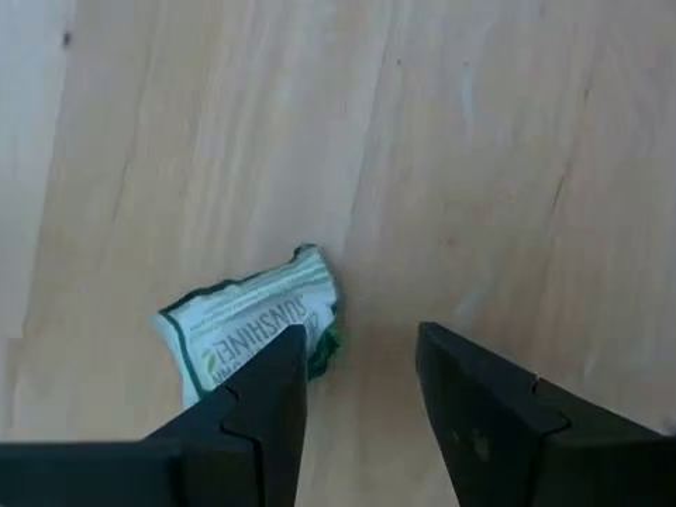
Query: to reach the crumpled green-white stevia sachet at (251, 327) the gripper should move how much each direction in its frame
Result: Left by 2.7 cm / up by 0.0 cm / forward by 0.4 cm.
